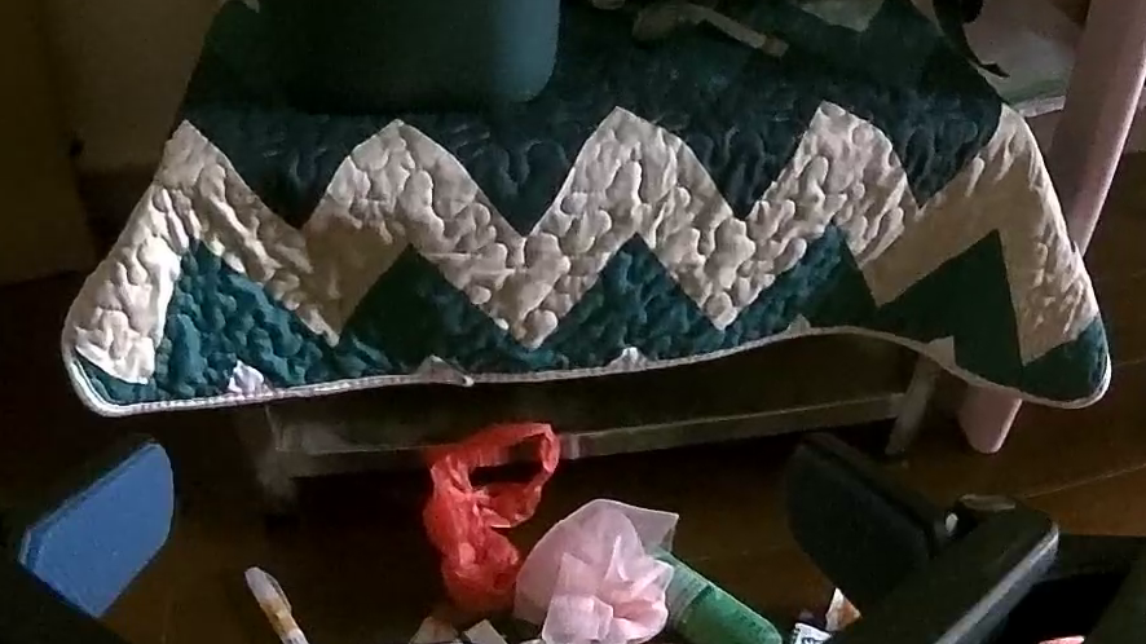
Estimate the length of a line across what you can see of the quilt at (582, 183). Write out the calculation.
True size ~ 27.7 cm
Edge pixels: (581, 7), (585, 374)
Apparent size = sqrt((585 - 581)**2 + (374 - 7)**2) = 367 px
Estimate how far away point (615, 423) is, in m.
0.775
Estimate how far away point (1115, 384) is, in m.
0.902
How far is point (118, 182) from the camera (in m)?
1.171
